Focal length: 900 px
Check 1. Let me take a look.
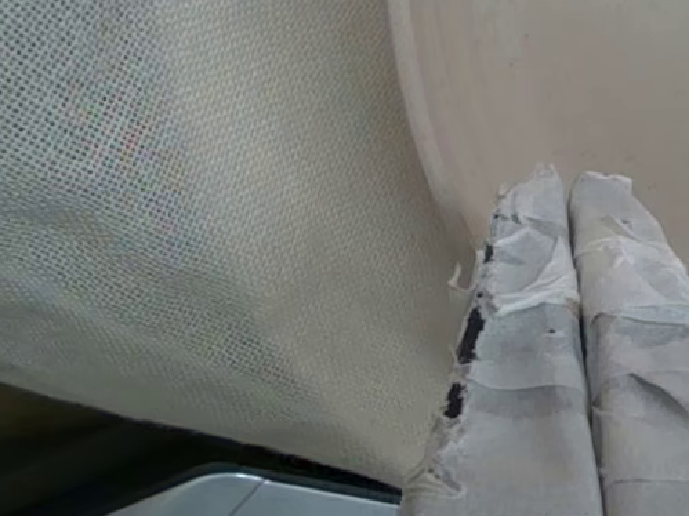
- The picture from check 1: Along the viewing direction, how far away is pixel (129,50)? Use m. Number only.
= 0.121
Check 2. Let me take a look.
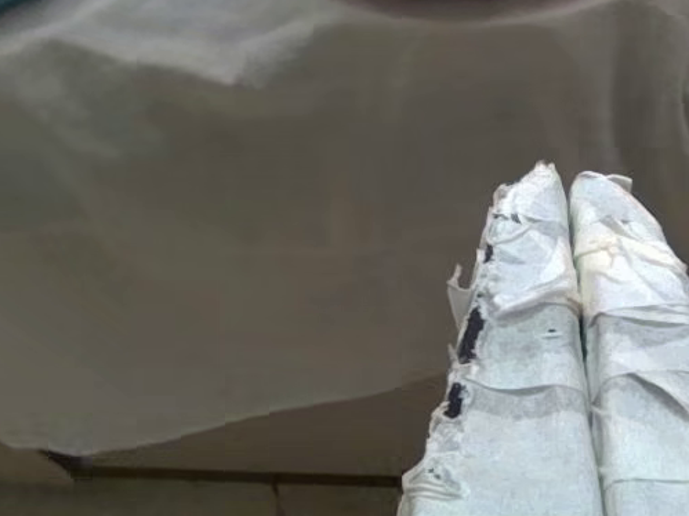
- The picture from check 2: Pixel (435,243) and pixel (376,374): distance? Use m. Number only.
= 0.106
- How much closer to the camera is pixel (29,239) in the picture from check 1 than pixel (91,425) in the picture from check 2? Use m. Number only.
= 0.437
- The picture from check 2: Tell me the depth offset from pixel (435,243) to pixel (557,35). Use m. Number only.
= -0.055
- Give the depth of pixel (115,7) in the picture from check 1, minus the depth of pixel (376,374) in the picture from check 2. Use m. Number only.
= -0.358
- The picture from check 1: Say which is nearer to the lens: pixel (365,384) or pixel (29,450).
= pixel (365,384)
